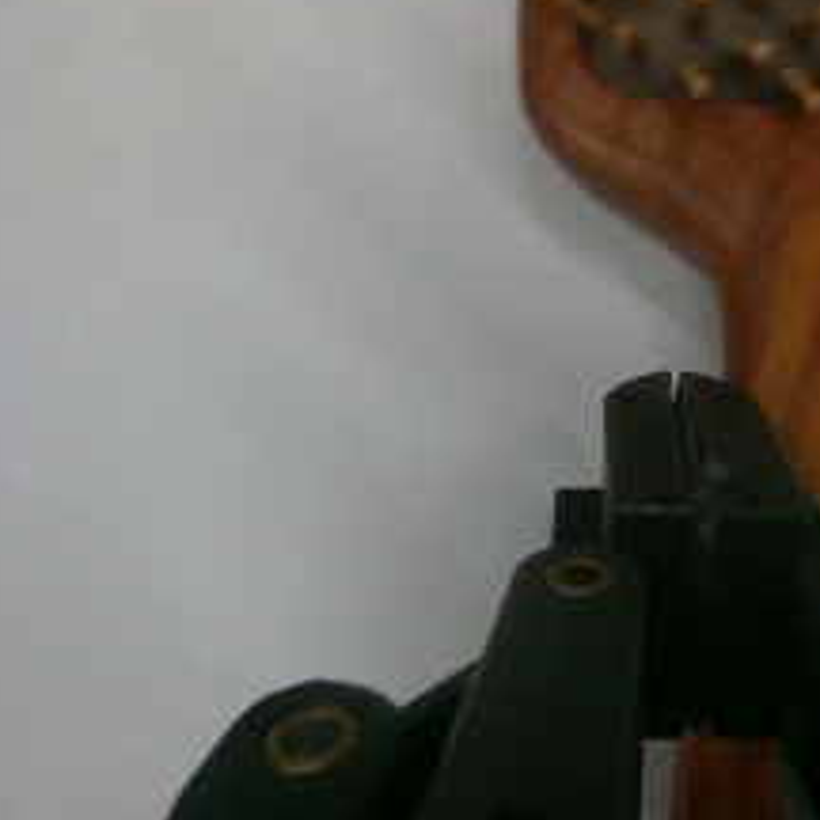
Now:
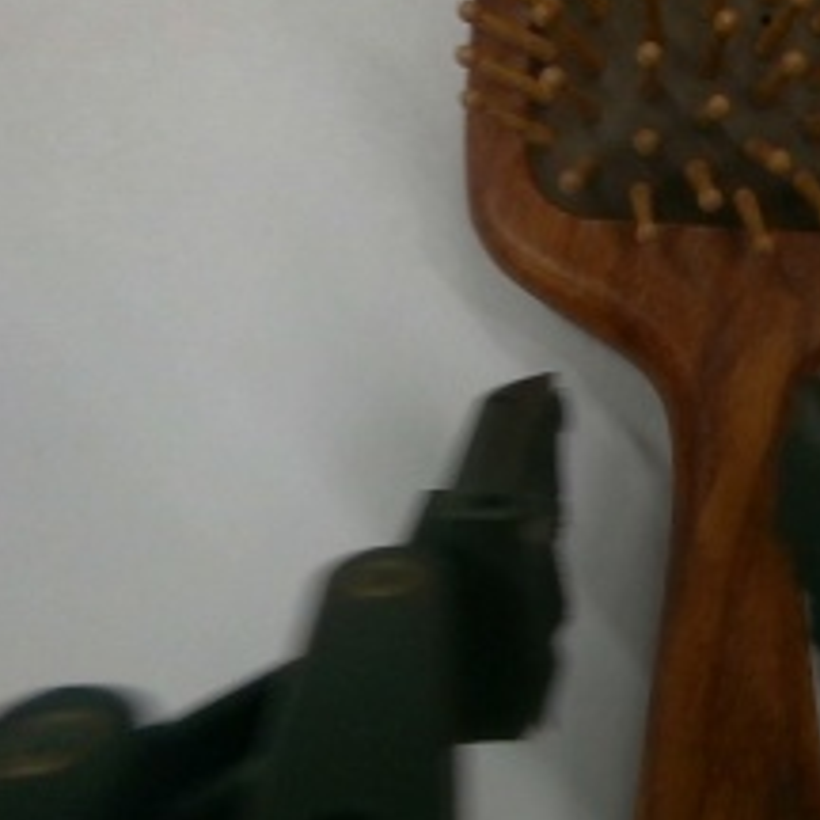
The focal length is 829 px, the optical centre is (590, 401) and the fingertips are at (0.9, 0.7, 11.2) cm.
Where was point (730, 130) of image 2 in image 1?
[781, 10]
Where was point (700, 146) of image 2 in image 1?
[751, 25]
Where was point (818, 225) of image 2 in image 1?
out of view
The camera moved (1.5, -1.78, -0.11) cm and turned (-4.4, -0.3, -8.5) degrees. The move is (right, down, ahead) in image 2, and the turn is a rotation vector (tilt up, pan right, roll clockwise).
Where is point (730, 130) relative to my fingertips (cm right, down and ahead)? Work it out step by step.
Match in image 1: (781, 10)
Lens distortion: small
Corrected for the turn = (781, 10) rotated by (4.4, 0.3, 8.5) degrees = (856, -36)
Parallax in y = -36 - 130 = -166 px
Pixels from centre = -36 - 401 = -437 px
Depth = (focal length · move down - pixels from centre · move ahead) / parallax = (829 · (-1.78) - (-437) · (-0.11)) / (-166) = (-1475.62 - 48.07) / (-166) = -1523.69 / (-166) = 9.2 cm
Right of the camera = (x - centre x) · depth / focal length = (730 - 590) · 9.2 / 829 = 1.6 cm
Down from the camera = (y - centre y) · depth / focal length = (130 - 401) · 9.2 / 829 = -3.0 cm
Offset = (right, down, depth) - fingertips = (1.6, -3.0, 9.2) - (0.9, 0.7, 11.2) = (0.7, -3.7, -2.0) cm
Is that point where the fingertips would close? no
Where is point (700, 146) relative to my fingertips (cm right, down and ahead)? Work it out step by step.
Match in image 1: (751, 25)
Lens distortion: small
Corrected for the turn = (751, 25) rotated by (4.4, 0.3, 8.5) degrees = (822, -25)
Parallax in y = -25 - 146 = -171 px
Pixels from centre = -25 - 401 = -426 px
Depth = (focal length · move down - pixels from centre · move ahead) / parallax = (829 · (-1.78) - (-426) · (-0.11)) / (-171) = (-1475.62 - 46.86) / (-171) = -1522.48 / (-171) = 8.9 cm
Right of the camera = (x - centre x) · depth / focal length = (700 - 590) · 8.9 / 829 = 1.2 cm
Down from the camera = (y - centre y) · depth / focal length = (146 - 401) · 8.9 / 829 = -2.7 cm
Offset = (right, down, depth) - fingertips = (1.2, -2.7, 8.9) - (0.9, 0.7, 11.2) = (0.3, -3.4, -2.3) cm
Is that point where the fingertips would close? no
